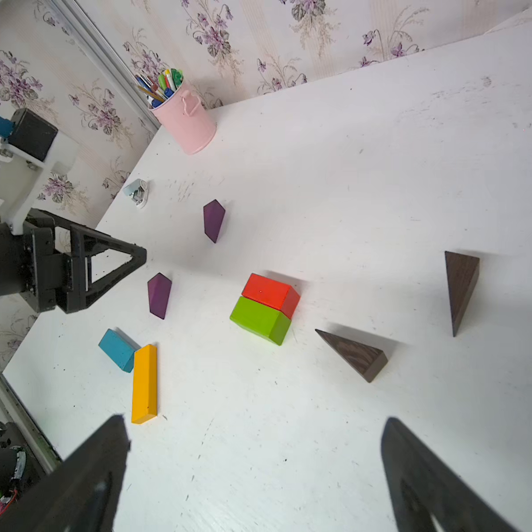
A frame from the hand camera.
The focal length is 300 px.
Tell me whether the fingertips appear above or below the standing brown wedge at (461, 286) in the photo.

Below

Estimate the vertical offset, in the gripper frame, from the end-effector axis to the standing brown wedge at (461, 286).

39 mm down

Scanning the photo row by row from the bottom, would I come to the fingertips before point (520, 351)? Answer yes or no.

Yes

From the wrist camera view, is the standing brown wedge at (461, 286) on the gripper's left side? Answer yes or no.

No

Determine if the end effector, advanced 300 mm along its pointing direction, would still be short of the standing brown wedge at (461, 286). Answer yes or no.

No

